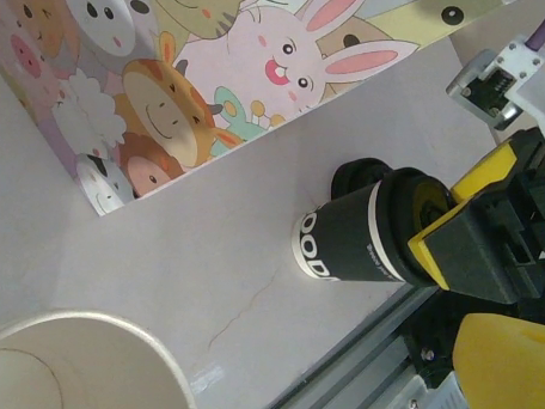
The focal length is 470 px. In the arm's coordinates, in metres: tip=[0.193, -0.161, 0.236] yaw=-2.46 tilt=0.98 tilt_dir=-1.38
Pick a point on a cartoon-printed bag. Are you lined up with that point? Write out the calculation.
Cartoon-printed bag: pixel (165, 18)
Where the gripper would land, going straight down: (7, 344)
Offset right in the image ≈ 0.013 m
Offset up in the image ≈ 0.117 m
Image right, in the arm's axes = (cos(yaw), sin(yaw)) = (cos(-2.46), sin(-2.46)) = (-0.777, -0.630)
Image up, in the arm's axes = (-sin(yaw), cos(yaw)) = (0.630, -0.777)
Move = offset right * image right + offset up * image up = 0.013 * (-0.777, -0.630) + 0.117 * (0.630, -0.777) = (0.064, -0.099) m
Target = tip + move = (0.193, -0.161) + (0.064, -0.099) = (0.257, -0.260) m
Length of the move = sqrt(0.064^2 + (-0.099)^2) = 0.118 m
Lined up (within 0.02 m)? 0.118 >= 0.02, so no
